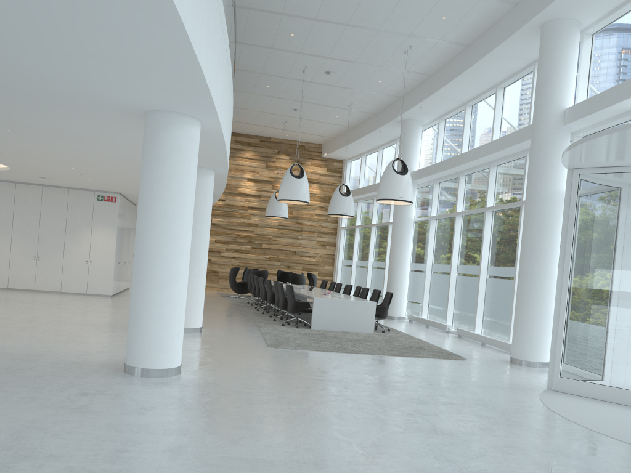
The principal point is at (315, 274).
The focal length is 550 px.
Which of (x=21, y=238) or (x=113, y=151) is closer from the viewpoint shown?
(x=113, y=151)

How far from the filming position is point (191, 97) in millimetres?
5689

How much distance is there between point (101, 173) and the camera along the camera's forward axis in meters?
12.2

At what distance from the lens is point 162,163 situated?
6.32 m

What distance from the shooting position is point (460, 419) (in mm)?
5713

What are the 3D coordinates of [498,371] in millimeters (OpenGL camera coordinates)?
(2993, -1585, -8951)

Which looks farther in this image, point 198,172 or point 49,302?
point 49,302

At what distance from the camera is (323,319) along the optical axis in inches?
486

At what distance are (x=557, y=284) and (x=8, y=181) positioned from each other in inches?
578

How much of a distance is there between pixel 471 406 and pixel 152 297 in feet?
12.8

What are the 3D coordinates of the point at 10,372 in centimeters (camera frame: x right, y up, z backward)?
(-338, -108, -604)

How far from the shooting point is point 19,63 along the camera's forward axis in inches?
199

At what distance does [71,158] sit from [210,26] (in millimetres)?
6554

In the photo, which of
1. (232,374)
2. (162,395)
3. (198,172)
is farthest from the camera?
(198,172)

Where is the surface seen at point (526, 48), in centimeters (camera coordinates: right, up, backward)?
(423, 452, -1094)

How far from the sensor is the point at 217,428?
4.70 m

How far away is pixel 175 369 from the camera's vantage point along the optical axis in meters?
6.57

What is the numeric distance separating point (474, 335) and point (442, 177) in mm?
5130

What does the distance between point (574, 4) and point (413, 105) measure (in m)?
6.54

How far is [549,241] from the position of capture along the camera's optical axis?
9614 mm

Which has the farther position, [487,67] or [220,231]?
[220,231]

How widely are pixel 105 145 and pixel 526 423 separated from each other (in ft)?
24.2

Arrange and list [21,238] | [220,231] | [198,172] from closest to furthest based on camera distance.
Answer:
[198,172] → [21,238] → [220,231]
